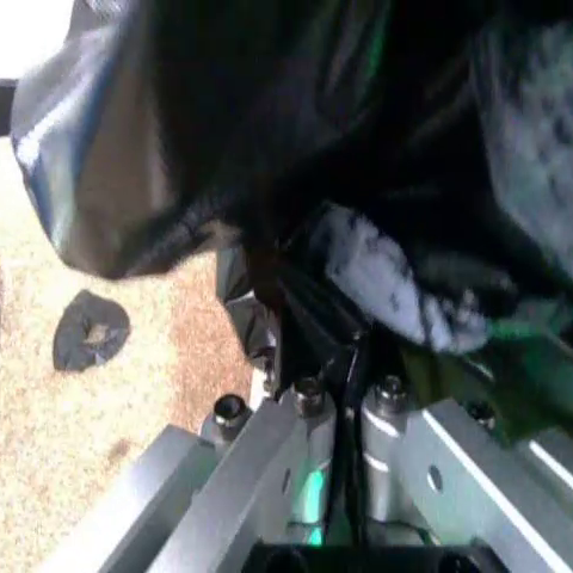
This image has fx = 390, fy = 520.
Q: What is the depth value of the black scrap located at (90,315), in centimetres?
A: Somewhere near 35.4 centimetres.
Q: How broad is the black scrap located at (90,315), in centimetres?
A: I'd say 5.6 centimetres.
